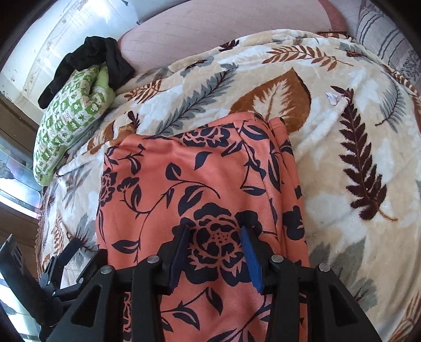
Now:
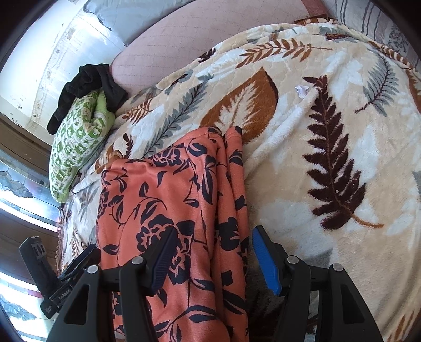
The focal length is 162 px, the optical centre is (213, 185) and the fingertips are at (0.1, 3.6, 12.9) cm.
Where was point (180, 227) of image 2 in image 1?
[239, 219]
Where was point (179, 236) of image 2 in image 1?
[236, 229]
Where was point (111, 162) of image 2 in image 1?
[122, 138]
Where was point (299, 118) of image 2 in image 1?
[334, 122]
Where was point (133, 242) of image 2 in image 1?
[167, 238]
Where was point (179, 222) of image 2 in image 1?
[238, 213]
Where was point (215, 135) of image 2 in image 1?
[261, 122]
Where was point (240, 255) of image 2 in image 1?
[306, 244]
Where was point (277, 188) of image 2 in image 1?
[320, 182]
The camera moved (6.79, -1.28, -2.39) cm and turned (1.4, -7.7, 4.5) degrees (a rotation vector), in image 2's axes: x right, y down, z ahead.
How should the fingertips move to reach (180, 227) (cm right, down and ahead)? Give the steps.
Match in image 1: (239, 219)
Lens distortion: small
With the camera's turn undone = (239, 219) rotated by (-1.4, 7.7, -4.5) degrees = (265, 221)
Disparity in x = 265 - 180 = 85 px
Pixels from centre = 265 - 213 = 52 px
Depth = (focal length * move right - pixels from centre * move ahead) / disparity = (162 * 6.79 - 52 * (-2.39)) / 85 = (1099.98 - (-124.28)) / 85 = 1224.26 / 85 = 14.4 cm
Right of the camera ~ -3.1 cm
Down from the camera ~ 3.9 cm
Offset = (right, down, depth) - fingertips = (-3.1, 3.9, 14.4) - (0.1, 3.6, 12.9) = (-3.2, 0.3, 1.5) cm
Is that point where the fingertips would close? maybe
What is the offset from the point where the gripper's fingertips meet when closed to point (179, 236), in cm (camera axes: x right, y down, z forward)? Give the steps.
Match in image 1: (236, 229)
Lens distortion: small
With the camera's turn undone = (236, 229) rotated by (-1.4, 7.7, -4.5) degrees = (263, 232)
Disparity in x = 263 - 179 = 84 px
Pixels from centre = 263 - 213 = 50 px
Depth = (focal length * move right - pixels from centre * move ahead) / disparity = (162 * 6.79 - 50 * (-2.39)) / 84 = (1099.98 - (-119.5)) / 84 = 1219.48 / 84 = 14.5 cm
Right of the camera ~ -3.2 cm
Down from the camera ~ 4.8 cm
Offset = (right, down, depth) - fingertips = (-3.2, 4.8, 14.5) - (0.1, 3.6, 12.9) = (-3.3, 1.2, 1.6) cm
Is that point where the fingertips would close? maybe
